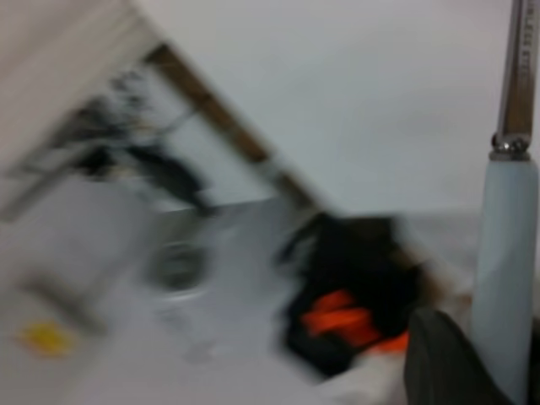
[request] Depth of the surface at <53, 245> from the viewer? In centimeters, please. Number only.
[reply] 216.4
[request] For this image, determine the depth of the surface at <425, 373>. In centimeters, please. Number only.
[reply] 10.3
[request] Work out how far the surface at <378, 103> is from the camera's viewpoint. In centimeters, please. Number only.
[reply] 52.9
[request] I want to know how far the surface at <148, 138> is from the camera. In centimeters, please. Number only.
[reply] 140.1
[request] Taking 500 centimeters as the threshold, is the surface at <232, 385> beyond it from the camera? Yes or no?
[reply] no
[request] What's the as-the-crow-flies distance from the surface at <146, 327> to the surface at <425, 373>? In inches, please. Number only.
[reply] 88.7
